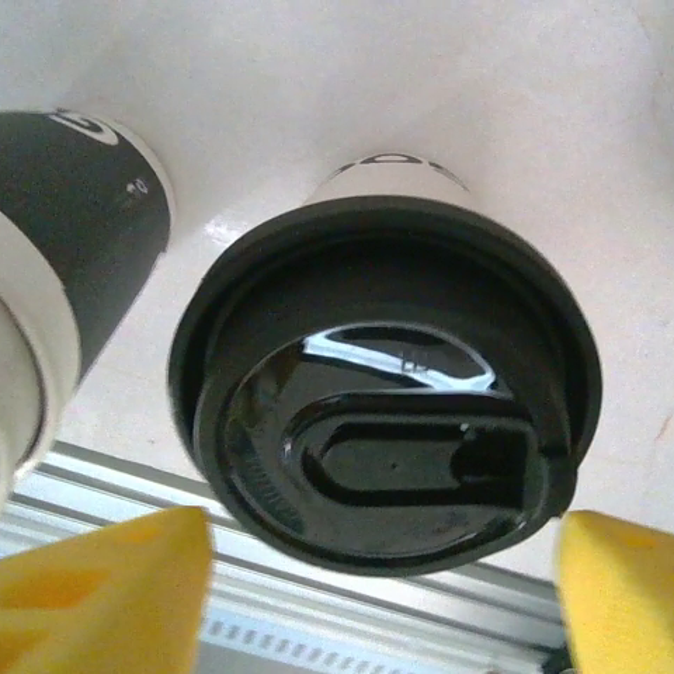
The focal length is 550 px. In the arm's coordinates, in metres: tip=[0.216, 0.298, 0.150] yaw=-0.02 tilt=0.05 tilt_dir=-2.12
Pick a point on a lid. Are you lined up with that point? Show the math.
Lid: at (354, 353)
Going straight down, the gripper lands at: (387, 478)
Offset right in the picture ≈ -0.006 m
Offset up in the picture ≈ 0.028 m
Picture right, in the arm's axes = (cos(yaw), sin(yaw)) = (cos(-0.02), sin(-0.02)) = (1.000, -0.020)
Picture up, in the arm's axes = (-sin(yaw), cos(yaw)) = (0.020, 1.000)
Move = offset right × picture right + offset up × picture up = -0.006 × (1.000, -0.020) + 0.028 × (0.020, 1.000) = (-0.005, 0.028) m
New position = tip + move = (0.216, 0.298) + (-0.005, 0.028) = (0.211, 0.326) m
Length of the move = √((-0.005)² + 0.028²) = 0.028 m
Lined up (within 0.02 m)? 0.028 ≥ 0.02, so no
